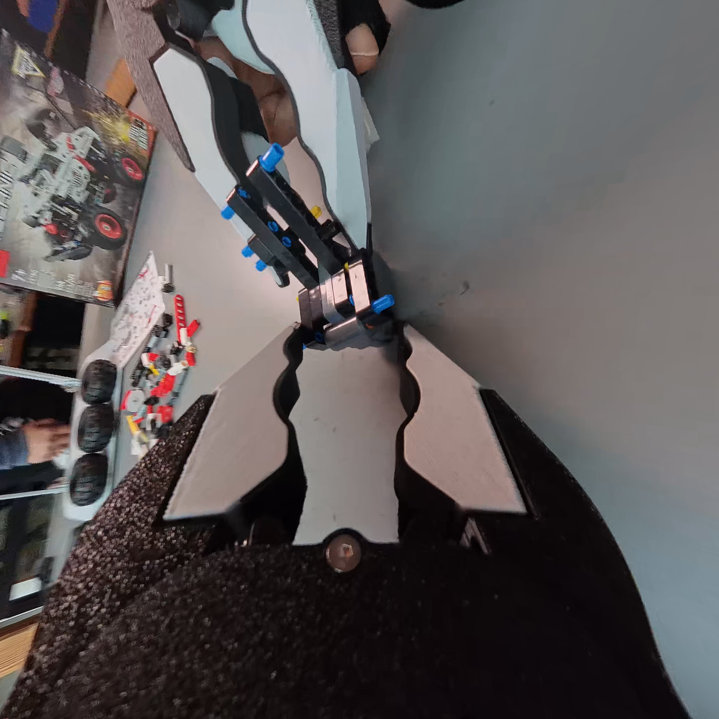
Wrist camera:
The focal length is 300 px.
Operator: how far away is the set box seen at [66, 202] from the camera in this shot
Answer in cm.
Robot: 37.1 cm
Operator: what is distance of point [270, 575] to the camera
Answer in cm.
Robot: 4.9 cm
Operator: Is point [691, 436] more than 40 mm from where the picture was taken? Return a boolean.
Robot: true
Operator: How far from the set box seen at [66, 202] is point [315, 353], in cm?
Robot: 42.3 cm
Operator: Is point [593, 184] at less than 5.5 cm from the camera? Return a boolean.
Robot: false
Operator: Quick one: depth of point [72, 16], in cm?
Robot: 195.5 cm
